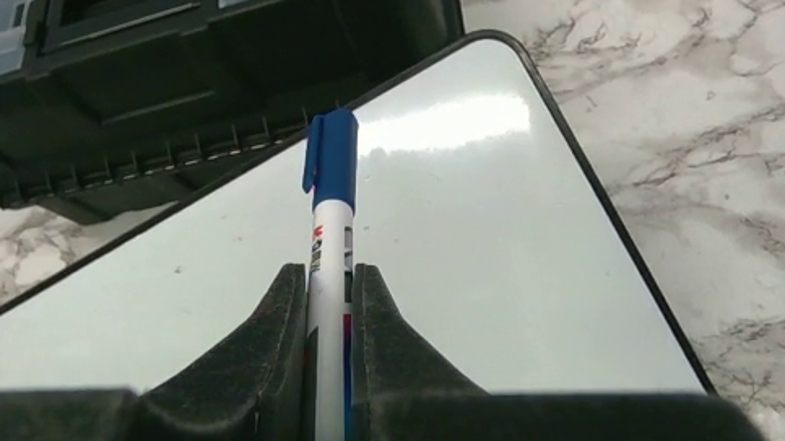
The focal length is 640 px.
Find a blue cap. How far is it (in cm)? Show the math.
Position in the image: (330, 170)
Opposite edges: (307, 157), (357, 159)
Apparent span = √((357 − 307)² + (159 − 157)²) = 50 px
Actual span ≈ 1.4 cm
Distance from the camera = focal length × actual span / apparent span = 640 × 1.4 / 50 = 17.9 cm
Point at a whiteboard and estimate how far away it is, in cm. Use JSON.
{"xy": [490, 233], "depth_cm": 36.7}
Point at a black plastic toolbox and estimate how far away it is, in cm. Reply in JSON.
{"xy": [109, 48], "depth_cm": 40.9}
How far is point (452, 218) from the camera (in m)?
0.368
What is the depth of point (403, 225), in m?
0.369
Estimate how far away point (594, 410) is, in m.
0.034
